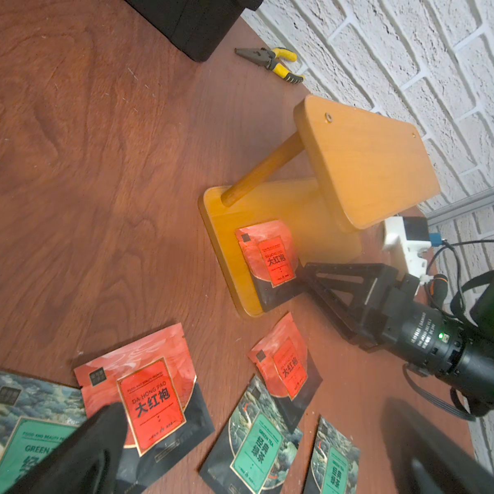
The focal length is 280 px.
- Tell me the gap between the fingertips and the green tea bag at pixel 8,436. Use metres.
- 0.158 m
